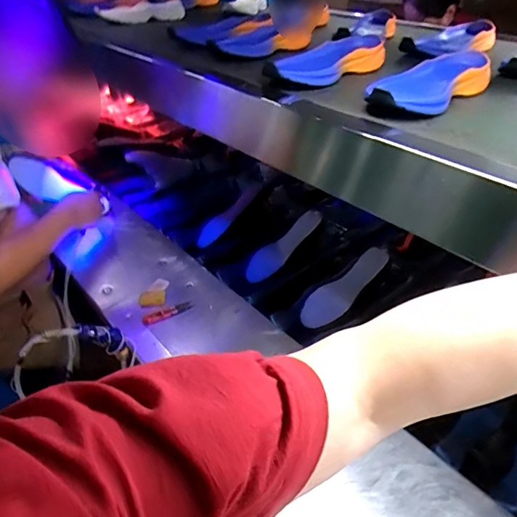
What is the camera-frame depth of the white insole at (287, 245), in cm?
103.9
